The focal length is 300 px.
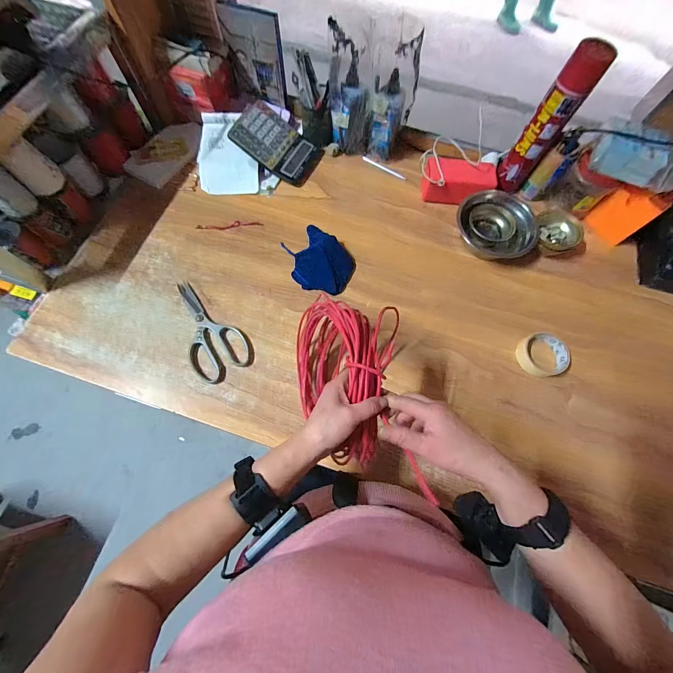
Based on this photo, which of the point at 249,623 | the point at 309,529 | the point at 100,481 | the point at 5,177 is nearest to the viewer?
the point at 249,623

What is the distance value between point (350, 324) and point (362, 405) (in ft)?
0.350

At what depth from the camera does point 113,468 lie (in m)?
1.234

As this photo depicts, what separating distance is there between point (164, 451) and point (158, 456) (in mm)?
29

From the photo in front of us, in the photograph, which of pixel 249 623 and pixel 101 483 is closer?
pixel 249 623

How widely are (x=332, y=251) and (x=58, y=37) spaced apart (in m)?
0.627

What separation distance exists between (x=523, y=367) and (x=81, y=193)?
0.995 metres

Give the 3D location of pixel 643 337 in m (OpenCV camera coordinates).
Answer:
(0.652, 0.002, 0.646)

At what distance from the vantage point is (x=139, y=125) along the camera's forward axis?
2.439ft

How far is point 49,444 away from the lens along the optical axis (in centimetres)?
125.8

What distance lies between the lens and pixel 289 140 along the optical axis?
0.744m

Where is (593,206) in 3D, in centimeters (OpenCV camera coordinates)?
(58.9, -29.8, 69.7)

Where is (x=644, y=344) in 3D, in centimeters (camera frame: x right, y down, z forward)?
(65.2, 1.7, 64.3)

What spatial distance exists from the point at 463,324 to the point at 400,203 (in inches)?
12.69

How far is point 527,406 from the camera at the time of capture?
576 mm

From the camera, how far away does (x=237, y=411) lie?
549 millimetres

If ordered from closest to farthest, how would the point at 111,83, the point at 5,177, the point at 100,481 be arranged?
the point at 5,177
the point at 111,83
the point at 100,481

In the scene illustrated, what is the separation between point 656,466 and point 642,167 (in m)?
0.558

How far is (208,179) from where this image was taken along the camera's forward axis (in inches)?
27.92

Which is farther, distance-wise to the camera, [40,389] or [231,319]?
[40,389]

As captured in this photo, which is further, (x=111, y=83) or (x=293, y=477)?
(x=111, y=83)

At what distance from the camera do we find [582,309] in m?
0.657

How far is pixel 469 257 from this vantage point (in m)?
0.666
